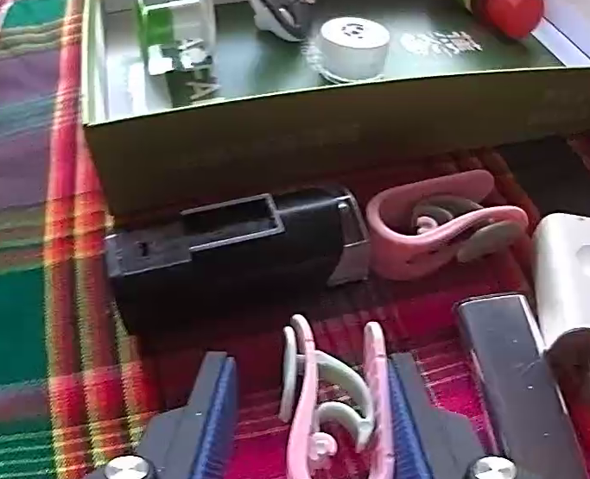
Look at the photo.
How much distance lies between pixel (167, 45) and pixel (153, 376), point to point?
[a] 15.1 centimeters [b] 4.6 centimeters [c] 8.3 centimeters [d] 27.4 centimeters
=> [a] 15.1 centimeters
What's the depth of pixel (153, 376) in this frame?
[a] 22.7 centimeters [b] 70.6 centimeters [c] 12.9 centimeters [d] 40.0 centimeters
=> [c] 12.9 centimeters
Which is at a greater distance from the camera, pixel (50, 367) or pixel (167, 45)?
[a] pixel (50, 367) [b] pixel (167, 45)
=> [b] pixel (167, 45)
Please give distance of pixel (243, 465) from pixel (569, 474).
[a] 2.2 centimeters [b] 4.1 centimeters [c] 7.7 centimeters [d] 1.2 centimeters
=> [c] 7.7 centimeters
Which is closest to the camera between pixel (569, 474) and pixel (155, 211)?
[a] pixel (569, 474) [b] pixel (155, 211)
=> [a] pixel (569, 474)
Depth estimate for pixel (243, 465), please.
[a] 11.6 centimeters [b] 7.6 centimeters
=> [a] 11.6 centimeters
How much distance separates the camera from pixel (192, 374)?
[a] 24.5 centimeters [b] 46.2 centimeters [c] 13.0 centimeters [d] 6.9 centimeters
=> [c] 13.0 centimeters
